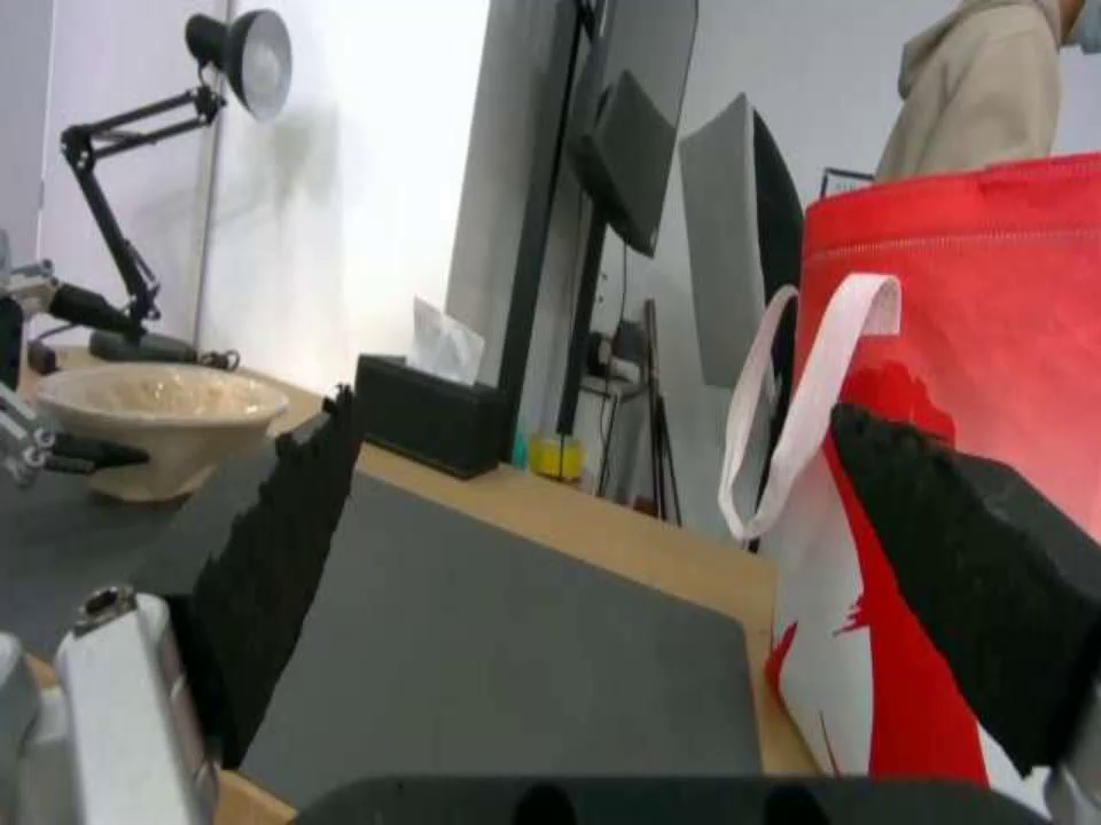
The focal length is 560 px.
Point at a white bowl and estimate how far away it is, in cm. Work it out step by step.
Position in the image: (216, 425)
Edges: (162, 364), (162, 500)
Size in pixels = 500 − 364 = 136 px
Real size ≈ 12.3 cm
Distance from the camera = focal length × real size ÷ size in pixels = 560 × 12.3 ÷ 136 = 50.6 cm
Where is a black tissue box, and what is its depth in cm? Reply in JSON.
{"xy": [445, 425], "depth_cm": 81.7}
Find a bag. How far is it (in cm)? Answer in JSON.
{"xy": [969, 342], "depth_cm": 24.6}
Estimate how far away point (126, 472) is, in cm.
46.6
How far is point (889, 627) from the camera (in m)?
0.273
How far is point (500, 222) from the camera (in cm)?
115.4
